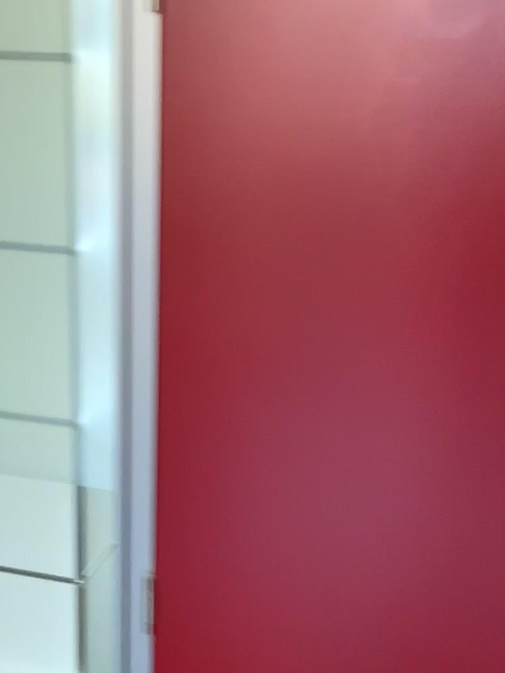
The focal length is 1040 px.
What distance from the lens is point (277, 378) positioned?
1801 mm

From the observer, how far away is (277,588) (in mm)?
1911

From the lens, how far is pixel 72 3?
1.82m

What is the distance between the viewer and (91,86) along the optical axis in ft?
5.99

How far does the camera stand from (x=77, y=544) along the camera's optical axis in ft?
7.11

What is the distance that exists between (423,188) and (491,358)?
0.29m

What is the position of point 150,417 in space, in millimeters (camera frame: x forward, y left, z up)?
(1882, 185, -147)

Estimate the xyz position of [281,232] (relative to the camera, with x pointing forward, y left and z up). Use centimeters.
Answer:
(173, -5, 17)

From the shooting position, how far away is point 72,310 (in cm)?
200

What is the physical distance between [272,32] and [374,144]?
24cm

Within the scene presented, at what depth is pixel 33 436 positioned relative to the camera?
2.09m

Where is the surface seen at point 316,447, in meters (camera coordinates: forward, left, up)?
(1.82, -0.11, -0.19)

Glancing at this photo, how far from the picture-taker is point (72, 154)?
74.9 inches

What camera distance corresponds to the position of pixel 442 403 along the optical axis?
1740 millimetres
